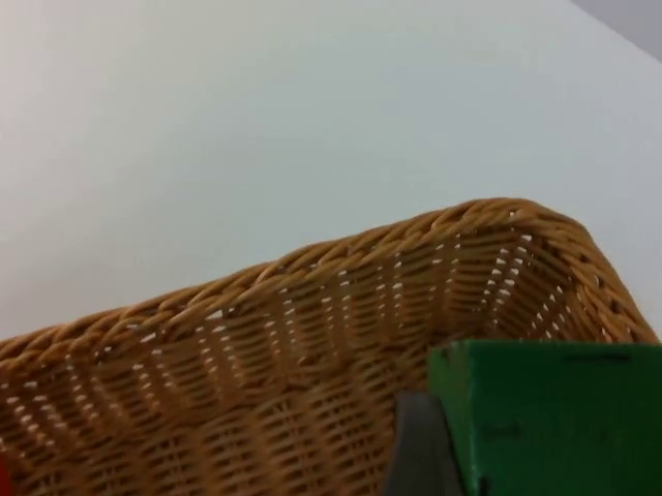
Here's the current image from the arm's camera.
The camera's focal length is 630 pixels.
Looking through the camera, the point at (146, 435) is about 26cm away.
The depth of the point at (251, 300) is 24cm.
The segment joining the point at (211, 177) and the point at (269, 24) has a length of 13cm.
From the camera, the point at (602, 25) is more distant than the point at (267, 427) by 15cm.
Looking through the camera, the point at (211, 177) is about 34cm away.
